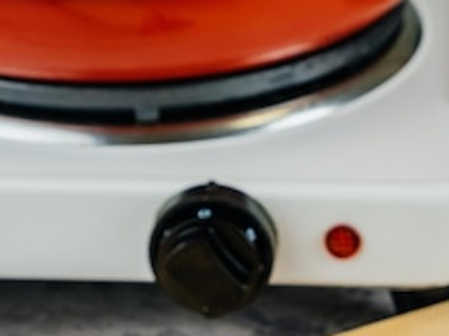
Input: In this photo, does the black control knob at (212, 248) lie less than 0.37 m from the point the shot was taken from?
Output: no
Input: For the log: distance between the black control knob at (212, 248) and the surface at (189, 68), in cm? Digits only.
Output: 7.0
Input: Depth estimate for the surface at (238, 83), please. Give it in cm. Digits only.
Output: 90.6
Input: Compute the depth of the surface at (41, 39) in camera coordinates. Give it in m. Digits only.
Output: 0.863
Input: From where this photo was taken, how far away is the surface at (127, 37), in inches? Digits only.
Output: 34.0
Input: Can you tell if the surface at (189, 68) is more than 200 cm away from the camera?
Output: no
